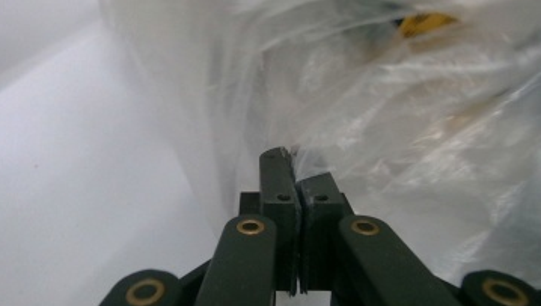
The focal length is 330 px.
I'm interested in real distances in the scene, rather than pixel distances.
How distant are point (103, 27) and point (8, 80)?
46 millimetres

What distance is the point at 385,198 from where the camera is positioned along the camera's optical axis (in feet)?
0.356

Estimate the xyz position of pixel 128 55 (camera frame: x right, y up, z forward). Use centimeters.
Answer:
(-6.2, 4.3, 13.9)

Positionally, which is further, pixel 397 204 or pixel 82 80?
pixel 82 80

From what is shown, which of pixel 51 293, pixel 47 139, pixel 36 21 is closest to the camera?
pixel 51 293

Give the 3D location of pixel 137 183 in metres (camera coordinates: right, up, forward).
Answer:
(-0.046, -0.011, 0.111)

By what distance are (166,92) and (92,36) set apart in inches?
2.15

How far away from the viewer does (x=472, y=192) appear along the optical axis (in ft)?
0.370

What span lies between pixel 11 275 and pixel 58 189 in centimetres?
2.8

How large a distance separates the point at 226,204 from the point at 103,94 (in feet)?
0.239

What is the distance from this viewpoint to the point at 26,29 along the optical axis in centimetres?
14.2

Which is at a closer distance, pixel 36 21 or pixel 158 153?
pixel 158 153

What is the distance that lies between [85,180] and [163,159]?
0.089 ft

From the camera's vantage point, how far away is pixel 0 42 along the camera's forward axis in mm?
136

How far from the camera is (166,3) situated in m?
0.157

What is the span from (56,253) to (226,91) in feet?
0.259

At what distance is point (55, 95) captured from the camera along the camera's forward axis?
126 mm

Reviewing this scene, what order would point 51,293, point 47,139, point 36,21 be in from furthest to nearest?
1. point 36,21
2. point 47,139
3. point 51,293

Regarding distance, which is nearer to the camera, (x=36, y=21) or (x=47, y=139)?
(x=47, y=139)

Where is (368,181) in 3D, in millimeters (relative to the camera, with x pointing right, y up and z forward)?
(32, -9, 109)

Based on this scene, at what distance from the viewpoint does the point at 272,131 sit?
0.115m

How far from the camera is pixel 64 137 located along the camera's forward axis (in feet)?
0.382

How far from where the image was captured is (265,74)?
13.2 centimetres
